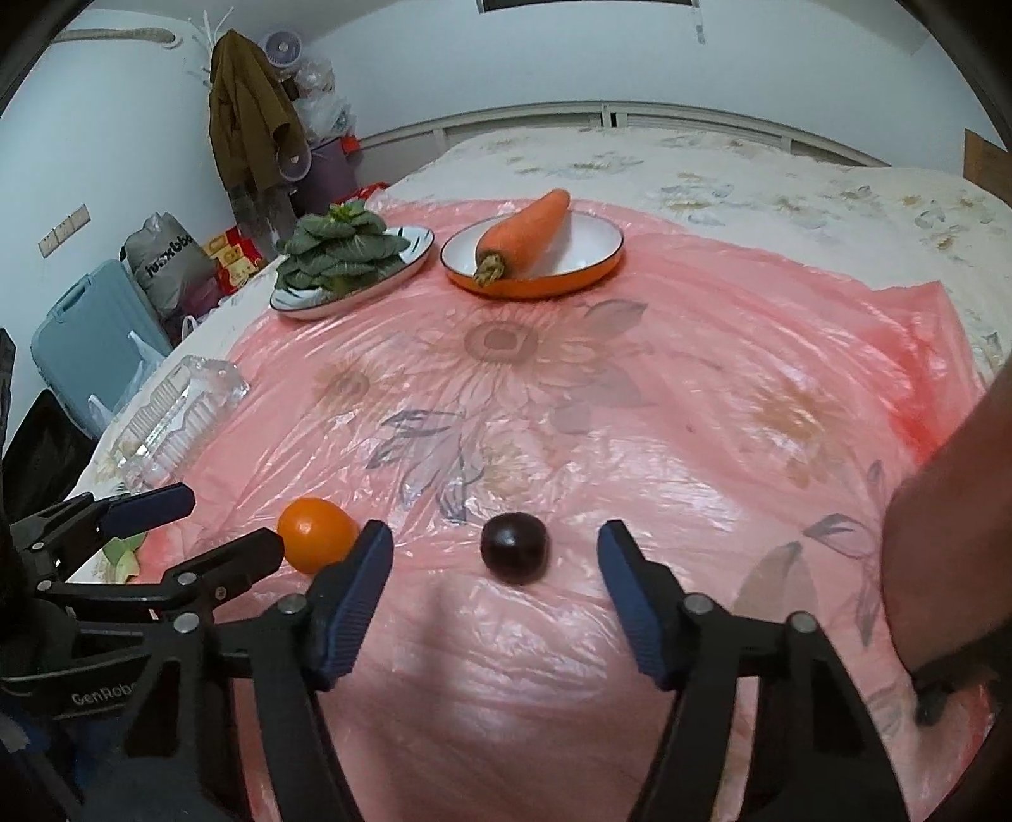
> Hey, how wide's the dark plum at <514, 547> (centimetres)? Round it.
3
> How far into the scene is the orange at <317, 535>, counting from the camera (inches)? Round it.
6
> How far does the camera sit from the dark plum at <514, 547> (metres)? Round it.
0.15
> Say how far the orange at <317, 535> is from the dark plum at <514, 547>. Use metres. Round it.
0.09
